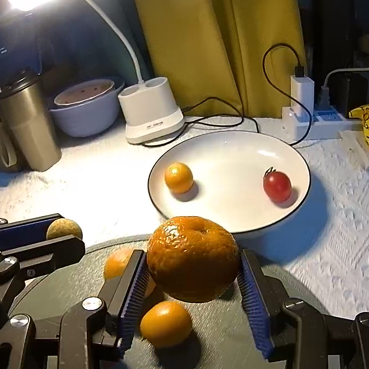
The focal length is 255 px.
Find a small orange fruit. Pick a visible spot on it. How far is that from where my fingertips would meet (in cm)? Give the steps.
Where the fingertips would meet: pixel (195, 259), depth ~ 12.9 cm
Small orange fruit: pixel (178, 178), depth ~ 27.8 cm
Forward = object depth - fingertip depth = 27.8 - 12.9 = 14.9 cm
Right of the fingertips ~ -1.7 cm
Down from the fingertips ~ -4.8 cm
Distance = sqrt(forward**2 + right**2 + down**2) = sqrt(14.9**2 + (-1.7)**2 + (-4.8)**2) = 15.7 cm
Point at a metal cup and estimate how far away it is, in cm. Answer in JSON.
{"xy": [29, 125], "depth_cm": 32.7}
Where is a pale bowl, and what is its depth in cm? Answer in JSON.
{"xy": [86, 113], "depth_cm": 39.4}
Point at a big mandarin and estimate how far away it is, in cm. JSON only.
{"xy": [194, 264], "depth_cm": 10.1}
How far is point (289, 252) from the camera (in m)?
0.218
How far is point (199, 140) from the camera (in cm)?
33.8
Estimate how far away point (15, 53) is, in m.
0.392
